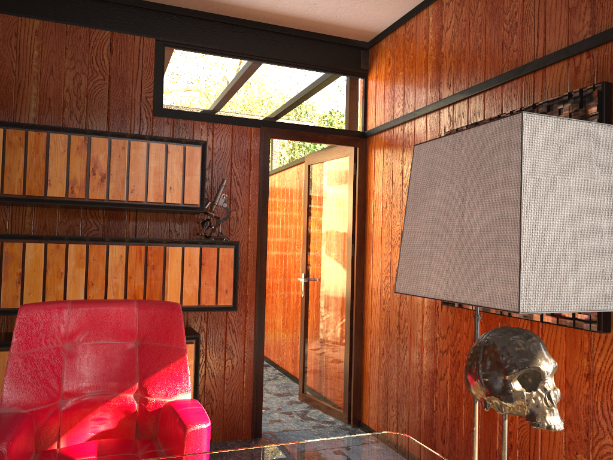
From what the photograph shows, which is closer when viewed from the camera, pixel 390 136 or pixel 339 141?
pixel 390 136

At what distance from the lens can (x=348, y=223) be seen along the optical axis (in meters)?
3.65

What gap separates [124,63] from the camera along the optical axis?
9.97 feet

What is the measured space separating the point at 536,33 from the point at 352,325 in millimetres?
2118

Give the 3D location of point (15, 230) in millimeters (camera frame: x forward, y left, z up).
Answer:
(2817, 1545, -5)

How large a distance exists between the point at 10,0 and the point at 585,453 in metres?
3.41

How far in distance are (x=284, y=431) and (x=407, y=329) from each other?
108 centimetres

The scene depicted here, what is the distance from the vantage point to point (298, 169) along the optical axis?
15.8ft

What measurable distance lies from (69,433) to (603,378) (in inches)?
74.8

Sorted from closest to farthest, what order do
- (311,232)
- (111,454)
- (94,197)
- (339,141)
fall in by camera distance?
(111,454), (94,197), (339,141), (311,232)

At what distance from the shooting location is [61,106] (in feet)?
9.56

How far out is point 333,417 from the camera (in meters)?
3.71

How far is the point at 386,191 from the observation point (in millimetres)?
3319

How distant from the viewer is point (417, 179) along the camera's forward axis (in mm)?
959

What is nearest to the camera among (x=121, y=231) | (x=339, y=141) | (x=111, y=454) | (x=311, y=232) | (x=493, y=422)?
(x=111, y=454)

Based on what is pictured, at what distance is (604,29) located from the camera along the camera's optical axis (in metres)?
1.91

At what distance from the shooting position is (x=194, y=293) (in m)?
2.84

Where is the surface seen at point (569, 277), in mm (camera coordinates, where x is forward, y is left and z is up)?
(732, -363, -65)

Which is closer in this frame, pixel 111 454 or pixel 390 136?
pixel 111 454

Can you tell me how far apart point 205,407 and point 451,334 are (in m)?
1.52

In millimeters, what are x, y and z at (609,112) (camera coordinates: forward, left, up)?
(1844, -1053, 406)

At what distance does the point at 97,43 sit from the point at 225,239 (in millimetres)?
1321

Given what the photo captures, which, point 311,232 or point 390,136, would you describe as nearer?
point 390,136
